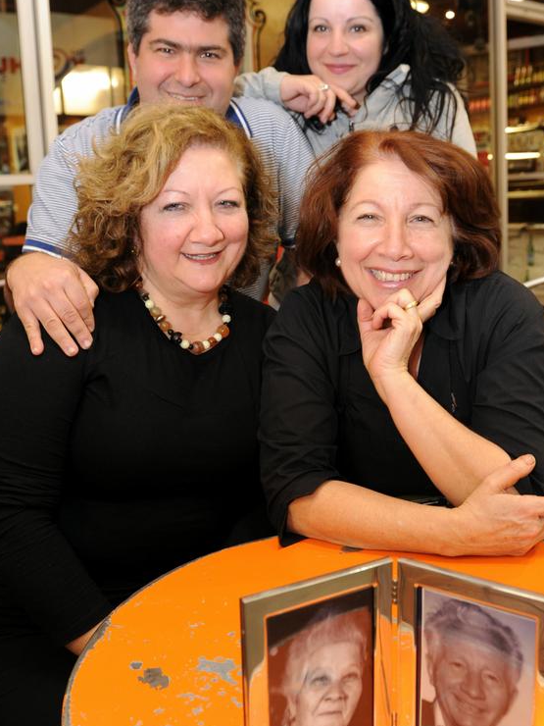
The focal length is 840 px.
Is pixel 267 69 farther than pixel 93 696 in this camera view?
Yes

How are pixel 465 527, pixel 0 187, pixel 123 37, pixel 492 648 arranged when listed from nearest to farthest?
pixel 492 648
pixel 465 527
pixel 0 187
pixel 123 37

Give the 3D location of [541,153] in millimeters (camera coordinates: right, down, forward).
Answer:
(2138, -1659, 6687)

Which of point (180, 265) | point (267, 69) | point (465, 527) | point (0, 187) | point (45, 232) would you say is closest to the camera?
point (465, 527)

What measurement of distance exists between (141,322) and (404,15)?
132 cm

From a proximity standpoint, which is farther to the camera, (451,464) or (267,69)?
(267,69)

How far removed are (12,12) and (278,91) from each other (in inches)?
85.8

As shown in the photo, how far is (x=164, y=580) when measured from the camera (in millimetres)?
1337

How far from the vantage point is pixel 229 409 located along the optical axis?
67.3 inches

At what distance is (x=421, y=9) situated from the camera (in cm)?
550

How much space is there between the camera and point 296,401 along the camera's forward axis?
5.22 ft

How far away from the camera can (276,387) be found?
1623 mm

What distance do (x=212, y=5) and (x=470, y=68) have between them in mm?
4251

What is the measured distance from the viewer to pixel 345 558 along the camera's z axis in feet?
4.55

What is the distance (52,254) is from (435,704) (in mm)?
1484

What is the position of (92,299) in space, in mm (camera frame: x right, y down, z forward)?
(-355, -125, 1681)

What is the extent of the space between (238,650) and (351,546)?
0.36 meters

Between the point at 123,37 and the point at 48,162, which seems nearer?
the point at 48,162

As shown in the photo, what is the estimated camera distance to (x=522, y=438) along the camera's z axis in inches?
59.0

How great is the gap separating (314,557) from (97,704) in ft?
1.61

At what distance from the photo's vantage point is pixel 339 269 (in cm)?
181

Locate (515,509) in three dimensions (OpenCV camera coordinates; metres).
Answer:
(0.38, 0.23, 1.32)

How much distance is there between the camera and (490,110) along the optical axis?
19.0 feet
